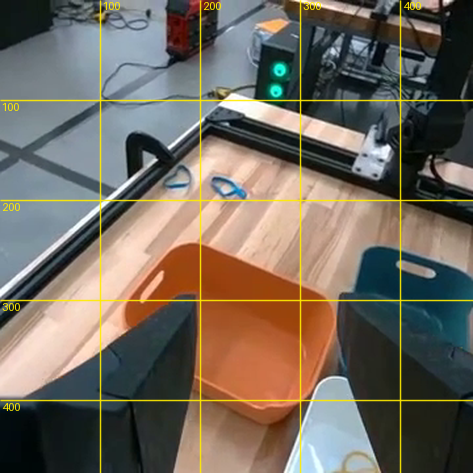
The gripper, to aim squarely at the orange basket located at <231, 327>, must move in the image down.
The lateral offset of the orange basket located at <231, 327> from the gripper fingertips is 1.4 centimeters to the left.
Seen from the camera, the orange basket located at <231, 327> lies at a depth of 52.1 centimeters.
